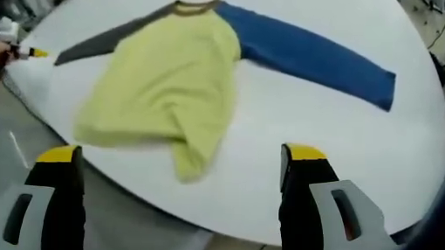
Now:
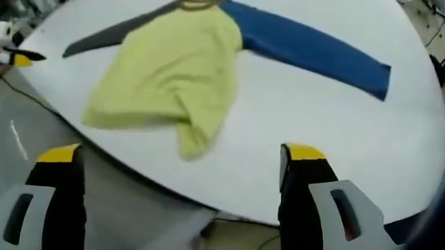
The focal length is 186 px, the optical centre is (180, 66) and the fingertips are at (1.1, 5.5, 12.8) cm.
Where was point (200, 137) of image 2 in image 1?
[196, 158]
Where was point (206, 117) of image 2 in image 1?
[203, 137]
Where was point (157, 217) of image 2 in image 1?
[154, 238]
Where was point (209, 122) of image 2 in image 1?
[206, 142]
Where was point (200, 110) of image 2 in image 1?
[196, 129]
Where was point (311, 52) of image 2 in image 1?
[313, 60]
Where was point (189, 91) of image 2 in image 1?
[185, 107]
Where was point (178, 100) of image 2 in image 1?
[173, 117]
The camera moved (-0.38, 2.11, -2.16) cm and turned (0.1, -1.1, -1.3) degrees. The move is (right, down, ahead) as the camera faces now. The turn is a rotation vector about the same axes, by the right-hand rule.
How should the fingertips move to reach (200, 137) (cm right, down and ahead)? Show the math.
Same point in image 1: (196, 158)
Lens distortion: too large to triangulate
Estimated depth: about 22.5 cm
Right of the camera: about 2.5 cm
Down from the camera: about 9.1 cm
Offset = (right, down, depth) - fingertips = (2.5, 9.1, 22.5) - (1.1, 5.5, 12.8) = (1.4, 3.6, 9.7) cm
Would the fingertips close on that exact spot? no
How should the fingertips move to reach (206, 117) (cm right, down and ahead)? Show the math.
Same point in image 1: (203, 137)
Lens distortion: too large to triangulate
Estimated depth: about 24.0 cm
Right of the camera: about 3.5 cm
Down from the camera: about 6.9 cm
Offset = (right, down, depth) - fingertips = (3.5, 6.9, 24.0) - (1.1, 5.5, 12.8) = (2.4, 1.4, 11.2) cm
Would the fingertips close on that exact spot? no
